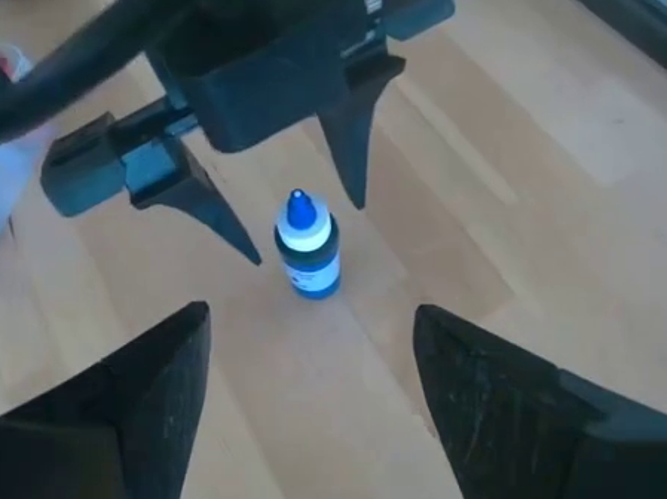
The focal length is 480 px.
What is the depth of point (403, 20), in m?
0.194
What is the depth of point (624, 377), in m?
0.276
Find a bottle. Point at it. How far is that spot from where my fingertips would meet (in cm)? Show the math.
Where the fingertips would meet: pixel (314, 335), depth ≈ 10.9 cm
Bottle: pixel (306, 226), depth ≈ 24.1 cm
Ahead = object depth − fingertip depth = 24.1 − 10.9 = 13.2 cm
Right of the fingertips ≈ 0.9 cm
Down from the fingertips ≈ -3.2 cm
Total distance = √(ahead² + right² + down²) = √(13.2² + 0.9² + (-3.2)²) = 13.6 cm
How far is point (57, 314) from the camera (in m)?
0.348
